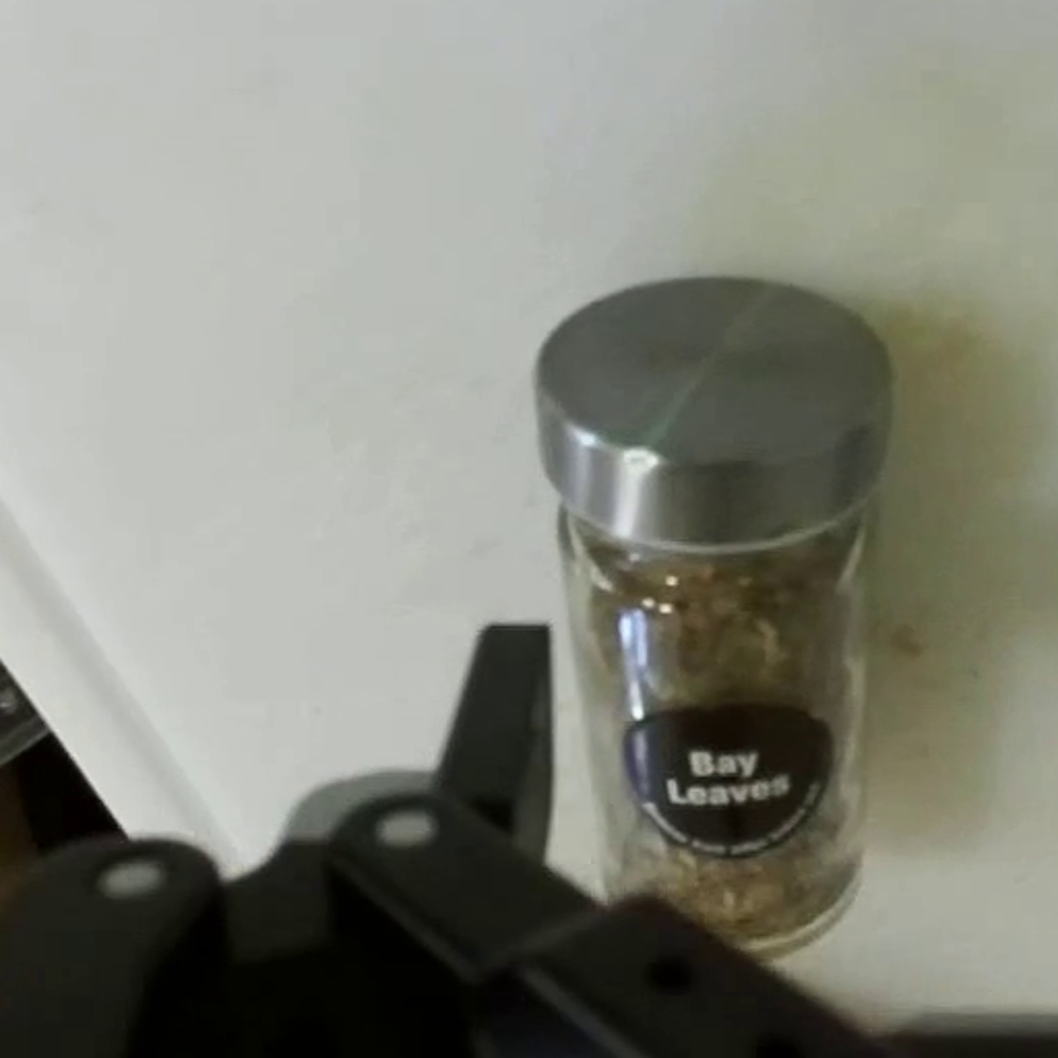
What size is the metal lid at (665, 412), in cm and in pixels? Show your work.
Physical size: about 4.3 cm
Edges: (538, 412), (889, 412)
Apparent size = 889 - 538 = 351 px
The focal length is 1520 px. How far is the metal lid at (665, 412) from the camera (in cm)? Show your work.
Distance from the camera = focal length * physical size / apparent size = 1520 * 4.3 / 351 = 18.6 cm
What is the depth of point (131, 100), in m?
0.202
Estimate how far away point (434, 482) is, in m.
0.238
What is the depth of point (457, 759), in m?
0.128
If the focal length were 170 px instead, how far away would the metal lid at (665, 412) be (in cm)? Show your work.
Distance from the camera = focal length * physical size / apparent size = 170 * 4.3 / 351 = 2.1 cm
